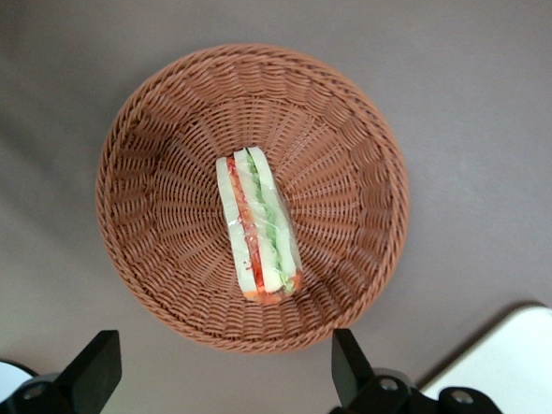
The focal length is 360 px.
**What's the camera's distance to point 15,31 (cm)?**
Approximately 37.0 centimeters.

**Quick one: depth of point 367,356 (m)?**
Estimated at 0.418 meters.

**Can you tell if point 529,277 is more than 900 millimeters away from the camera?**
No

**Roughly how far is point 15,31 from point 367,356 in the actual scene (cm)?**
They're about 51.6 centimeters apart.

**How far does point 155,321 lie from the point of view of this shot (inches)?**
The depth is 17.1 inches.

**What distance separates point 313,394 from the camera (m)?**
Looks like 0.436 meters.

